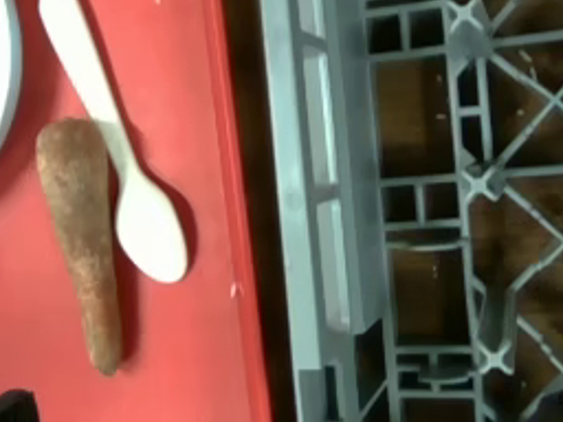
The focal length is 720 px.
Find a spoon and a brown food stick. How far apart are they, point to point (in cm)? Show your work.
Spoon: at (148, 223), depth ≈ 34.0 cm
Brown food stick: at (69, 137), depth ≈ 33.2 cm
Difference across the image ≈ 5.4 cm
Depth difference = 34.0 − 33.2 = 0.8 cm
Straight-line distance = √(difference across the image² + depth difference²) = √(5.4² + 0.8²) = 5.5 cm
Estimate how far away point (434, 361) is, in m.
0.298
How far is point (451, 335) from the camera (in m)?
0.303
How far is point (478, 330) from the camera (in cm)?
29.1
